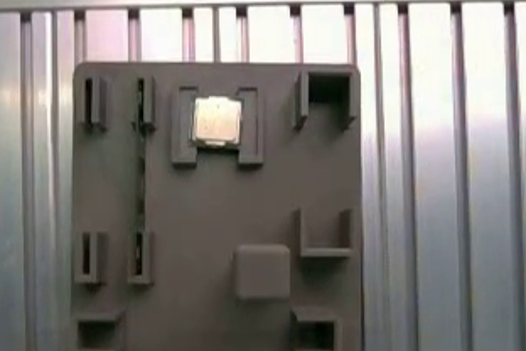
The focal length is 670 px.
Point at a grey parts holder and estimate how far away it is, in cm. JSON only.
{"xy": [218, 172], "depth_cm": 47.5}
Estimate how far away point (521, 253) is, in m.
0.487
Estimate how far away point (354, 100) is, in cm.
46.0
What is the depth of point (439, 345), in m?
0.484
